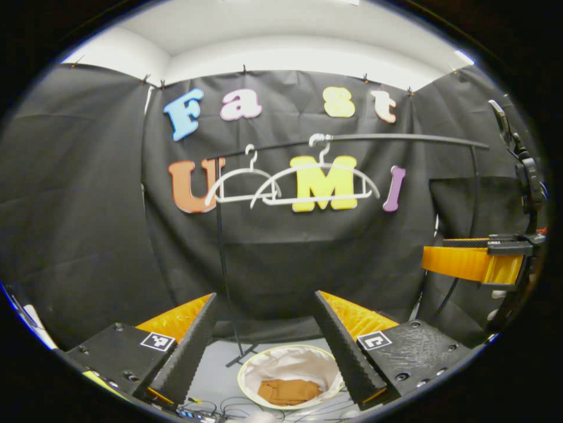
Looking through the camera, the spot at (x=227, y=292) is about 803 millimeters away.
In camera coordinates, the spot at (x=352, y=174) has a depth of 845 millimeters.
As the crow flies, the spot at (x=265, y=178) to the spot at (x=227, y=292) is 650 millimeters.
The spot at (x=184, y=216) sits 863 millimeters from the camera.
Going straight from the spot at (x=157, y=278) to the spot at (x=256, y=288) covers 553 millimeters.
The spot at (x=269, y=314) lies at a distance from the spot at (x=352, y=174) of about 1000 millimeters.
